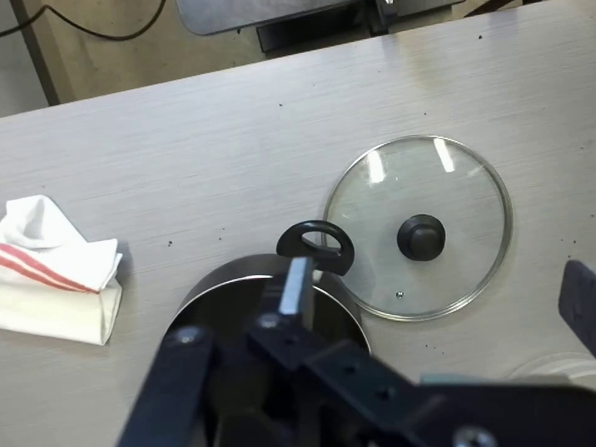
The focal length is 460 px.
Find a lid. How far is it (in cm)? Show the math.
Position in the image: (409, 192)
Edge pixels: (395, 139), (449, 313)
Span in the image = √((449 − 395)² + (313 − 139)²) = 182 px
Real span ≈ 24.9 cm
Distance = focal length × real span ÷ span in the image = 460 × 24.9 ÷ 182 = 62.9 cm
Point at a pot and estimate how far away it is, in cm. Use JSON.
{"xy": [225, 272], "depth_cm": 54.1}
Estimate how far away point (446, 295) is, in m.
0.622
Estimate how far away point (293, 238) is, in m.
0.483
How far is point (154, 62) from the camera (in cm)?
131.3
